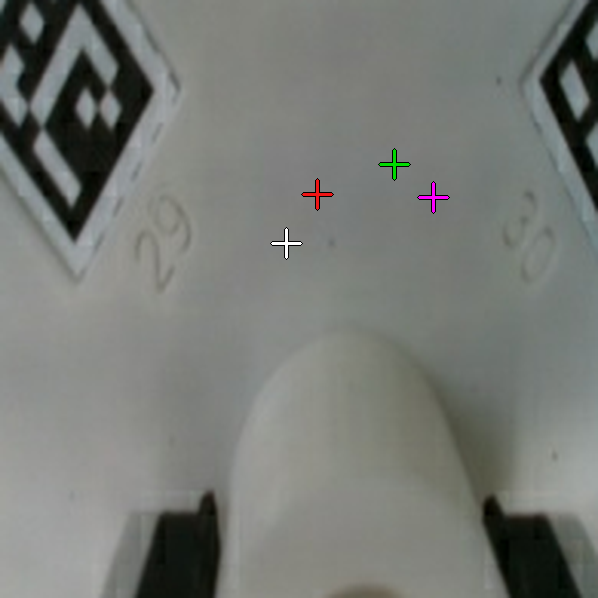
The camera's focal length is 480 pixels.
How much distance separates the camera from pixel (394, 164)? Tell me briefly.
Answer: About 0.079 meters.
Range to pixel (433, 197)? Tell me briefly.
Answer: 0.080 meters or so.
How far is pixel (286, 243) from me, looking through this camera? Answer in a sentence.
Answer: I'd say 0.082 meters.
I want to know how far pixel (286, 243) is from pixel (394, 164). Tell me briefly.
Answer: Looks like 0.019 meters.
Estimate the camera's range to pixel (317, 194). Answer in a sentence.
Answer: That's 0.080 meters.
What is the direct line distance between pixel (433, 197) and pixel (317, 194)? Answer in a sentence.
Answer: That's roughly 0.020 meters.
